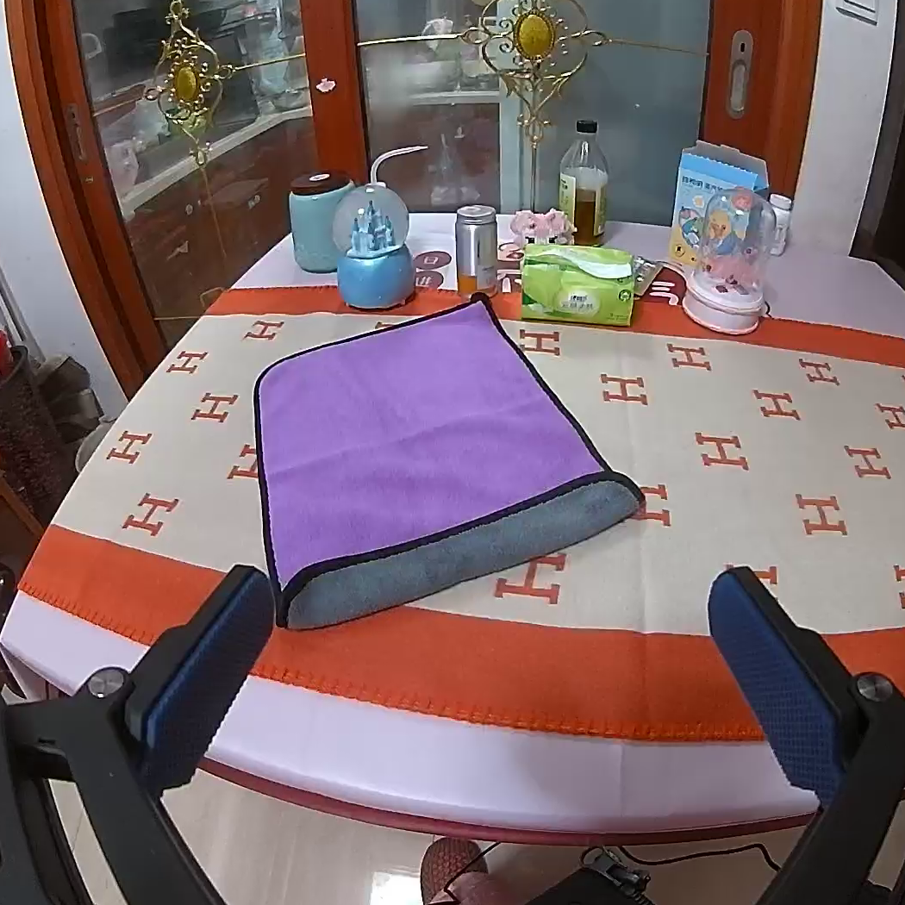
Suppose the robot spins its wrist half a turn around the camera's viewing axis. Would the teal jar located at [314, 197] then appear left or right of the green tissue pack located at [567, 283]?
Right
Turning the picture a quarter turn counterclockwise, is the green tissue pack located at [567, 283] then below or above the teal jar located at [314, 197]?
Above
